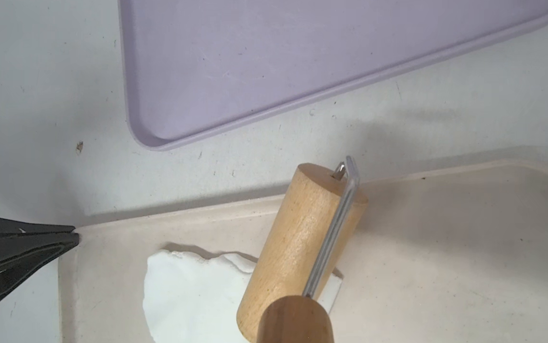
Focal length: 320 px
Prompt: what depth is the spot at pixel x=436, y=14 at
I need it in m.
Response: 0.197 m

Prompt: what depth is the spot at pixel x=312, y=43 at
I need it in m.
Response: 0.224 m

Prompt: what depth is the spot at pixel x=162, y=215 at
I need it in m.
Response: 0.245 m

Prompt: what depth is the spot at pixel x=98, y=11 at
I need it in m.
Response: 0.313 m

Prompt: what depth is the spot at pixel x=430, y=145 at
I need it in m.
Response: 0.188 m

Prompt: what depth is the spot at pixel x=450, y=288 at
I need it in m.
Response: 0.171 m

